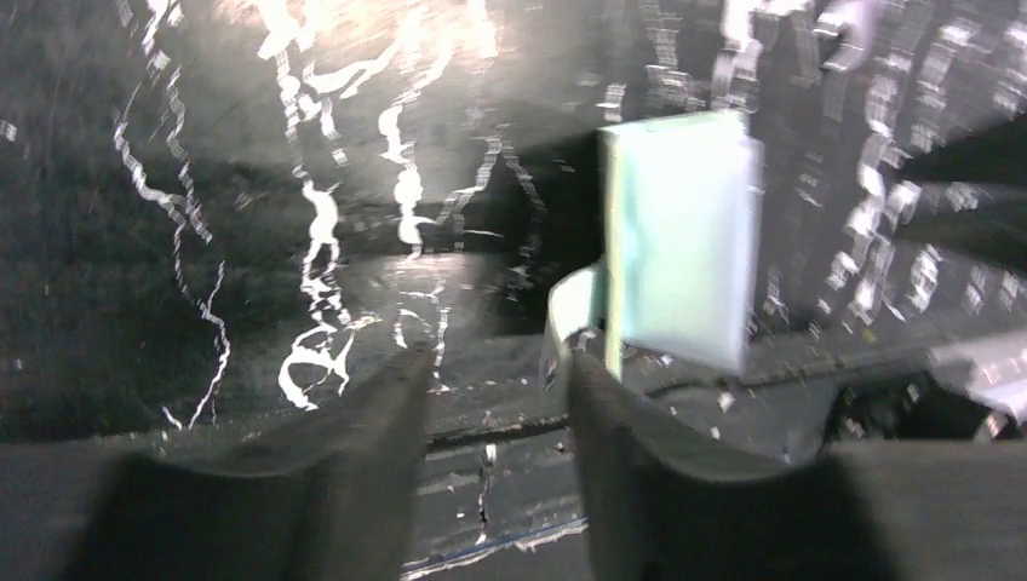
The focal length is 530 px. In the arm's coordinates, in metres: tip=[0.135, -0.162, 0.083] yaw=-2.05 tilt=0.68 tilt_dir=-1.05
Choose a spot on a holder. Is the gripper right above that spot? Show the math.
Holder: pixel (678, 230)
Where the gripper would land: (422, 284)
Error right in the image ≈ 0.108 m
Error up in the image ≈ 0.019 m
Image right, in the arm's axes = (cos(yaw), sin(yaw)) = (cos(-2.05), sin(-2.05)) = (-0.461, -0.887)
Image up, in the arm's axes = (-sin(yaw), cos(yaw)) = (0.887, -0.461)
Move = error right × image right + error up × image up = 0.108 × (-0.461, -0.887) + 0.019 × (0.887, -0.461) = (-0.033, -0.105) m
New position = tip + move = (0.135, -0.162) + (-0.033, -0.105) = (0.102, -0.267) m
Distance to move = √((-0.033)² + (-0.105)²) = 0.110 m
Lined up (within 0.02 m)? 0.110 ≥ 0.02, so no
